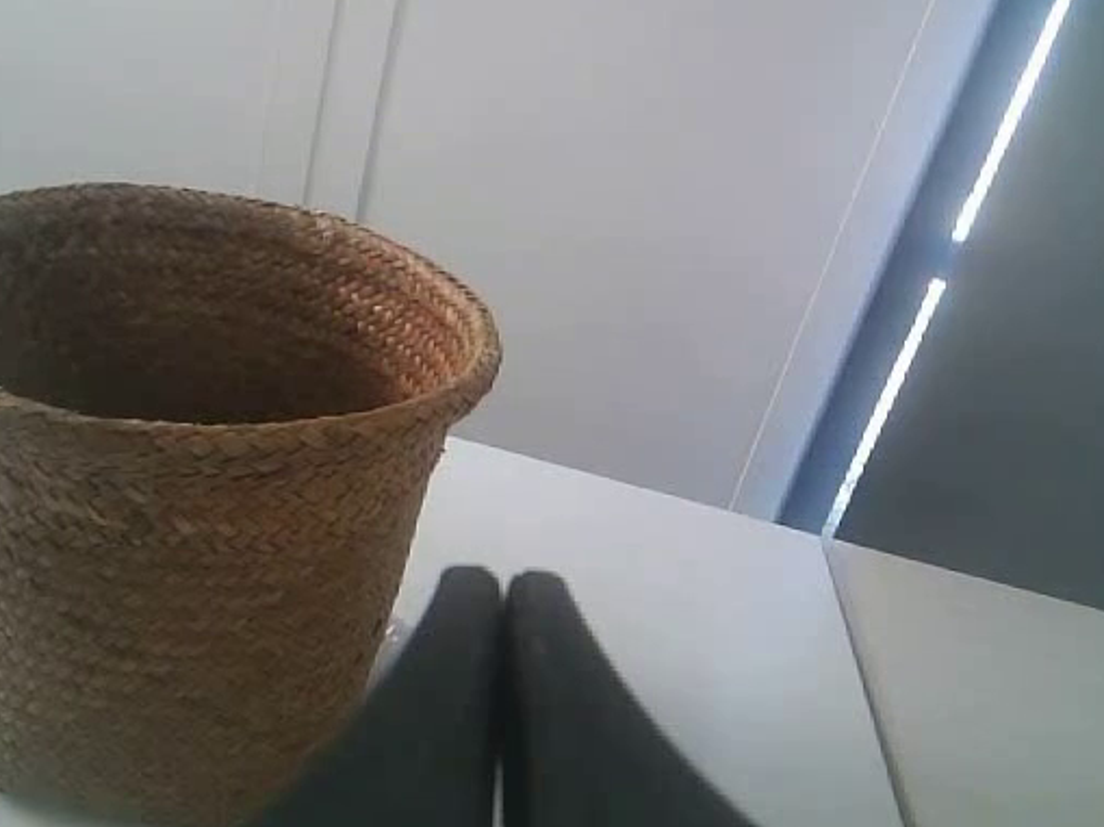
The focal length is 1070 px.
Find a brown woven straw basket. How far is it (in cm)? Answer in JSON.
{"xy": [181, 400], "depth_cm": 61.8}
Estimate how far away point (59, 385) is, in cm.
57.2
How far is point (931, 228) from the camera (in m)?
1.196
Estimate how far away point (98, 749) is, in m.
0.455
